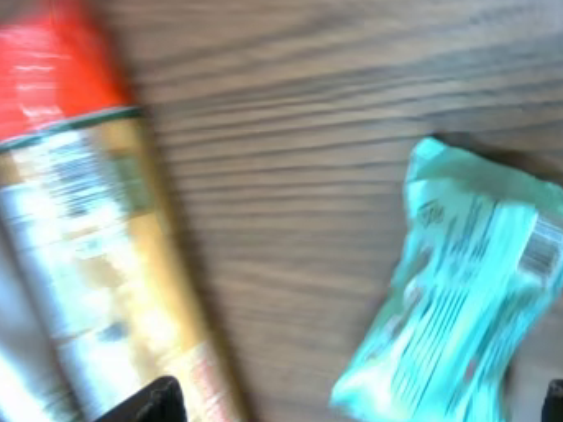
**Question:** I need to line up with the teal packet at pixel (504,233). How far sideways?
1) left: 5.4 cm 2) right: 5.4 cm
**Answer:** 2

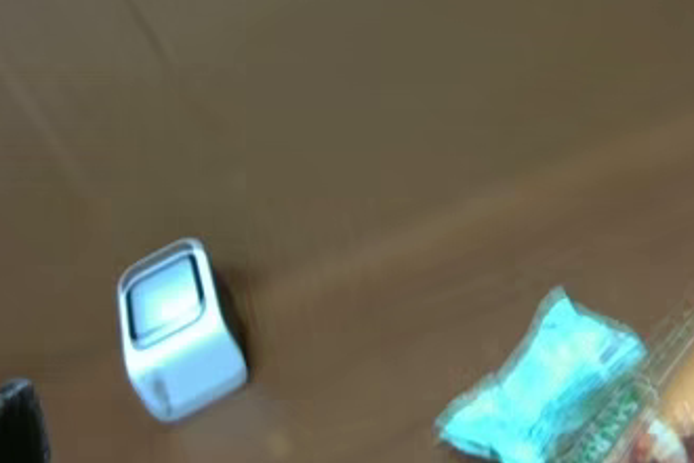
**Question:** I need to line up with the teal packet at pixel (509,424). How far sideways?
1) right: 7.6 cm 2) left: 7.6 cm
**Answer:** 1

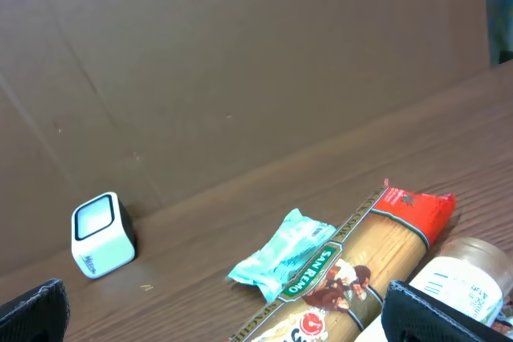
**Question:** I need to line up with the teal packet at pixel (268,269). How far sideways?
1) left: 4.6 cm 2) right: 4.6 cm
**Answer:** 2

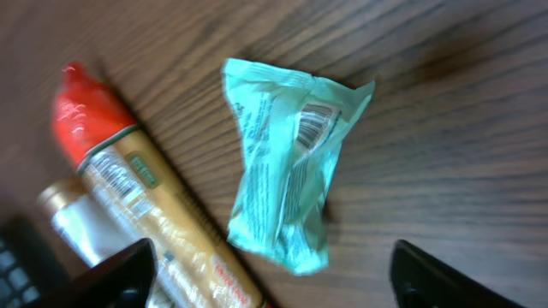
**Question:** I need to line up with the teal packet at pixel (297,111). How far sideways?
**Answer:** Right: 1.2 cm.

